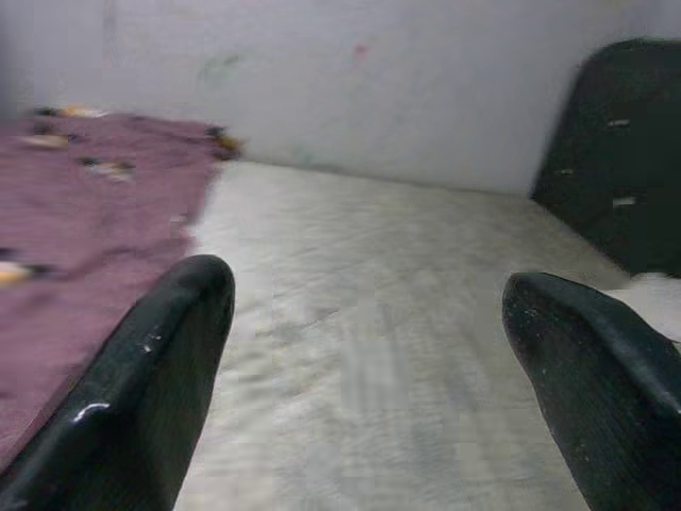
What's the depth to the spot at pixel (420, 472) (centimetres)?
52.0
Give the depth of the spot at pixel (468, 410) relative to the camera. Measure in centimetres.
62.1
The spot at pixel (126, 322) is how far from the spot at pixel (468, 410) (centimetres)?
62.6
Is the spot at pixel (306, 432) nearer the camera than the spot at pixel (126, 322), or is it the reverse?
spot at pixel (126, 322)
